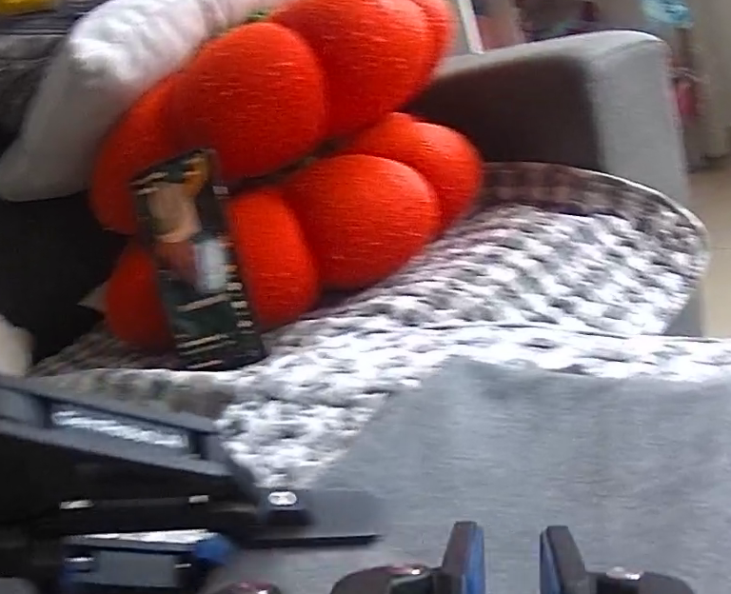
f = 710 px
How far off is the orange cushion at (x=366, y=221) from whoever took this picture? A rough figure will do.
about 53cm
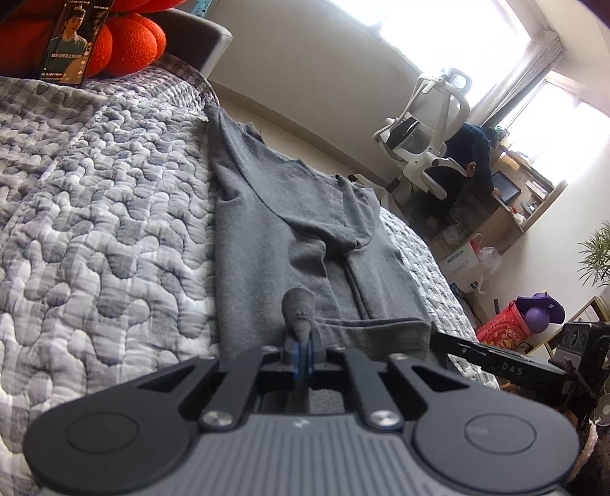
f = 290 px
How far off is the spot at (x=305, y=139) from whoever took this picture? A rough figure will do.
about 210cm
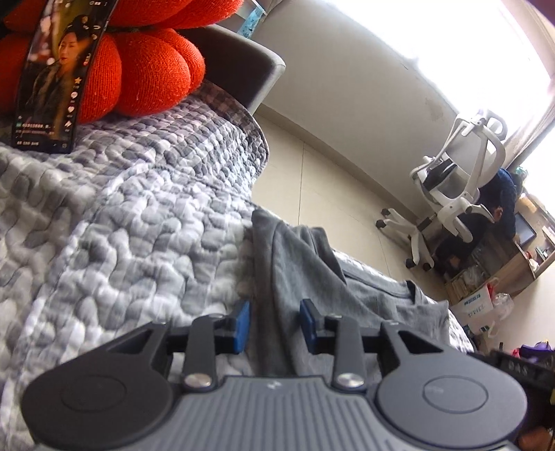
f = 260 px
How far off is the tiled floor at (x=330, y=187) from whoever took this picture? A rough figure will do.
about 157cm
